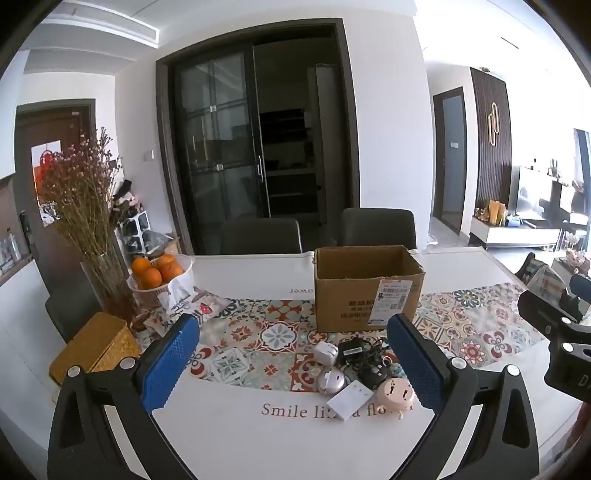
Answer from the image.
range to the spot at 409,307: 18.1 in
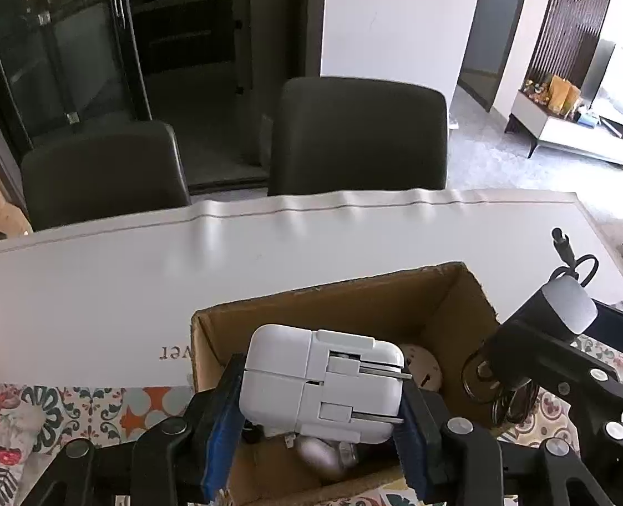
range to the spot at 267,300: 10.0 in
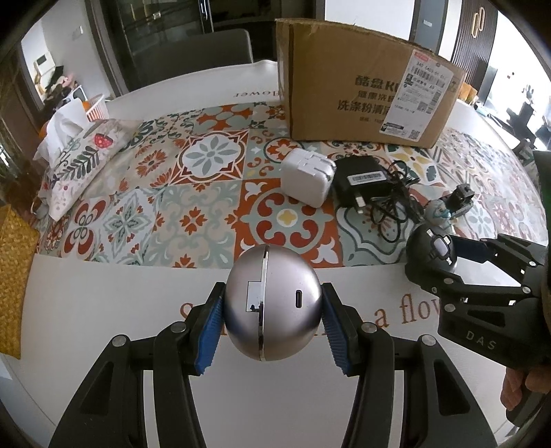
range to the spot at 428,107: 7.0 in
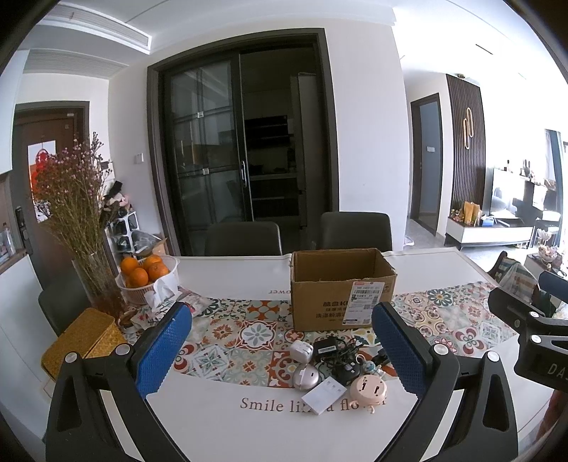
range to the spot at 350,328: 19.5 in
